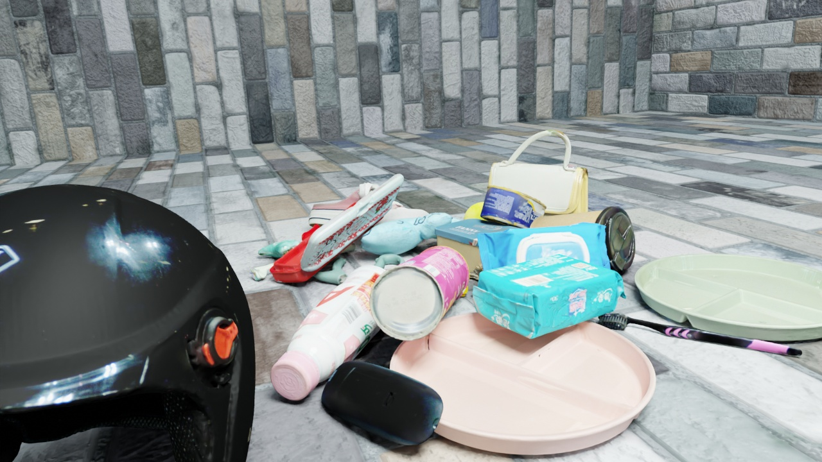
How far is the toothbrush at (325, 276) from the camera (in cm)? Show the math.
Edges: (251, 271), (345, 274)
True span across the line of sight ≈ 14.5 cm
Span in pixels = √((345 - 251)² + (274 - 271)²) = 94 px
Focal length ≈ 590 px
Depth = focal length × true span / span in pixels = 590 × 14.5 / 94 = 91.0 cm
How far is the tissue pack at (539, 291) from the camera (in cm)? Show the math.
Edges: (478, 311), (623, 278)
True span across the line of sight ≈ 15.2 cm
Span in pixels = √((623 - 478)² + (311 - 278)²) = 149 px
Depth = focal length × true span / span in pixels = 590 × 15.2 / 149 = 60.2 cm
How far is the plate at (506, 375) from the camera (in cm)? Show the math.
Edges: (390, 368), (655, 387)
True span across the line of sight ≈ 23.9 cm
Span in pixels = √((655 - 390)² + (387 - 368)²) = 266 px
Depth = focal length × true span / span in pixels = 590 × 23.9 / 266 = 53.0 cm
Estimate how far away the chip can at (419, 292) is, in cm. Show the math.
Edges: (374, 320), (468, 269)
True span across the line of sight ≈ 11.4 cm
Span in pixels = √((468 - 374)² + (320 - 269)²) = 107 px
Depth = focal length × true span / span in pixels = 590 × 11.4 / 107 = 62.9 cm
